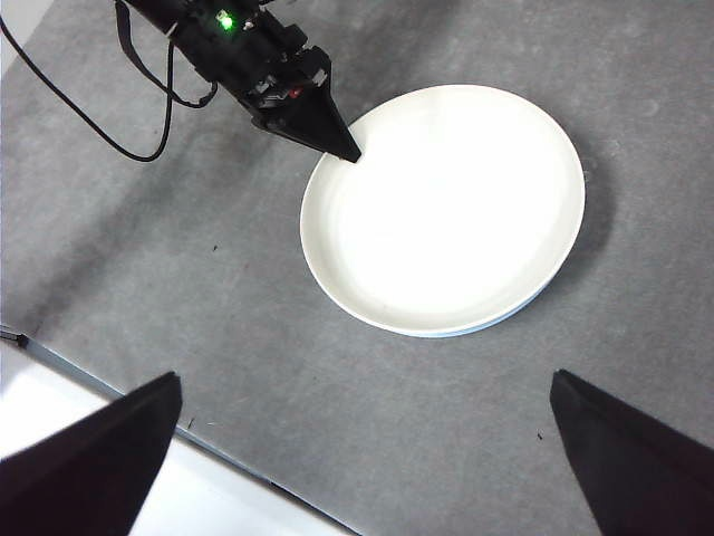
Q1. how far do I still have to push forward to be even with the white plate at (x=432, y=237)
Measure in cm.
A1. 26.9cm.

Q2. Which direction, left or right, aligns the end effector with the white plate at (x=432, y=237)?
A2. That's right.

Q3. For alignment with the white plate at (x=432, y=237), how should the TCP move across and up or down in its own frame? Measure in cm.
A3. The gripper should go 5.1cm right and 4.8cm down.

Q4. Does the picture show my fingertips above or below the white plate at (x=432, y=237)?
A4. In the picture, the fingertips are below the white plate at (x=432, y=237).

